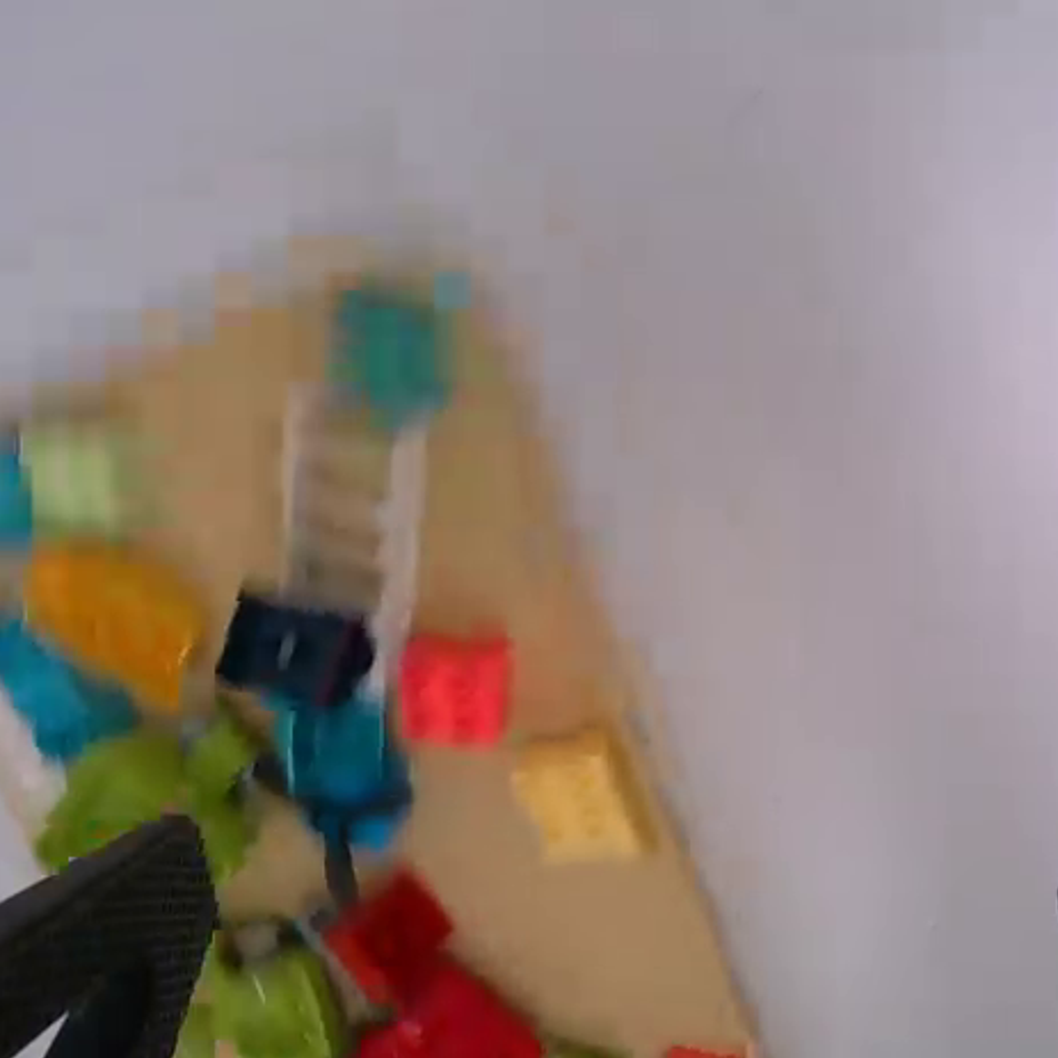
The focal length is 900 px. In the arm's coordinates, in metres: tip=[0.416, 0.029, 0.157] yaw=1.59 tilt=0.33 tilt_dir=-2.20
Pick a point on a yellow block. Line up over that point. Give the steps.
Yellow block: pixel (574, 789)
Spot straight below the gripper: (801, 500)
Offset right in the picture ≈ -0.070 m
Offset up in the picture ≈ -0.101 m
Picture right, in the arm's axes = (cos(yaw), sin(yaw)) = (cos(1.59), sin(1.59)) = (-0.019, 1.000)
Picture up, in the arm's axes = (-sin(yaw), cos(yaw)) = (-1.000, -0.019)
Move = offset right * picture right + offset up * picture up = -0.070 * (-0.019, 1.000) + (-0.101) * (-1.000, -0.019) = (0.102, -0.068) m
Goal = tip + move = (0.416, 0.029) + (0.102, -0.068) = (0.518, -0.039) m
Distance to move = sqrt(0.102^2 + (-0.068)^2) = 0.123 m
Lined up before moving (within 0.02 m)? 0.123 >= 0.02, so no
